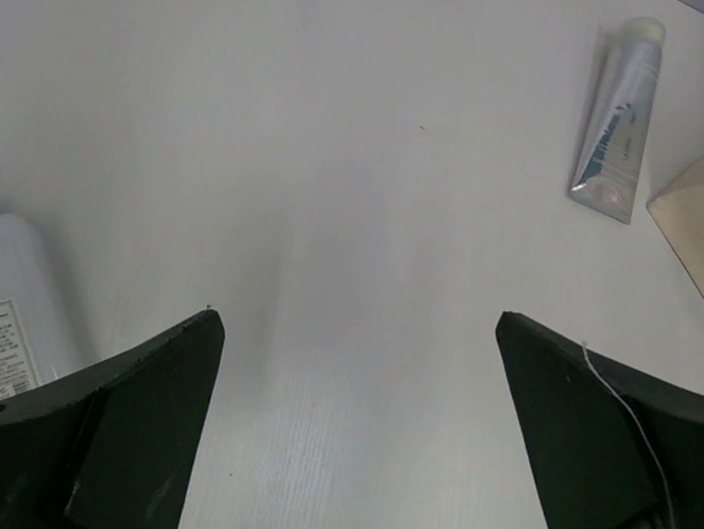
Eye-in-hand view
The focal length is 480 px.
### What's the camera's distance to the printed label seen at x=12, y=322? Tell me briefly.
The depth of the printed label seen at x=12, y=322 is 25.2 cm.

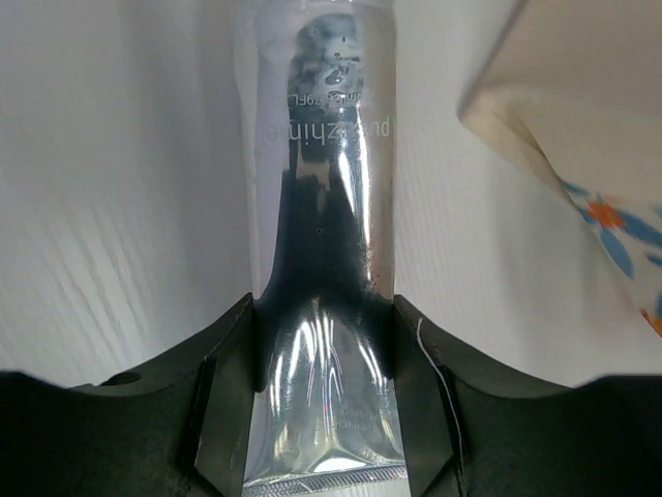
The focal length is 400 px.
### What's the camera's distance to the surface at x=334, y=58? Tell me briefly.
The depth of the surface at x=334, y=58 is 10.4 cm.

